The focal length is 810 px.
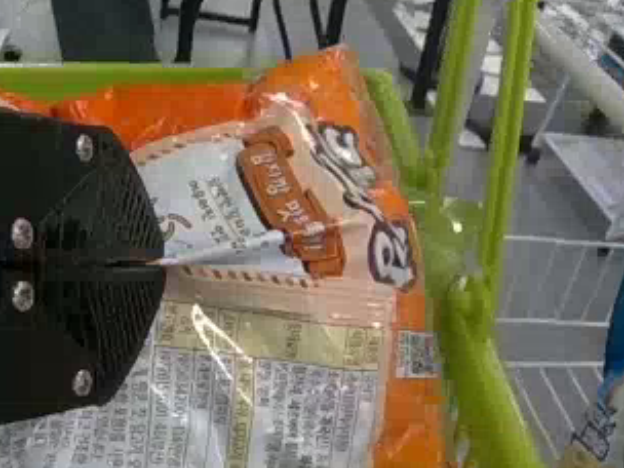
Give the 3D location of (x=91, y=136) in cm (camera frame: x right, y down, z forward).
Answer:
(-3.9, -1.8, 15.4)

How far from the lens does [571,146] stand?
240.6 centimetres

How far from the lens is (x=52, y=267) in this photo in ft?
0.492

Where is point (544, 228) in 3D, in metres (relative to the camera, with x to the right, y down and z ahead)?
(0.642, -0.015, 2.171)

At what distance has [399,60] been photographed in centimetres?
297.7

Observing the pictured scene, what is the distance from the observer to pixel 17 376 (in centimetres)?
14.0

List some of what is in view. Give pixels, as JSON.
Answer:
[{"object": "orange bag", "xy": [343, 462]}]

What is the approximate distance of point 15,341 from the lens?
14.0cm

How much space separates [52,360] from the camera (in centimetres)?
14.7

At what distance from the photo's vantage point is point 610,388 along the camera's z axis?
0.445m

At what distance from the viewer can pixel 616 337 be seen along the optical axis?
461mm
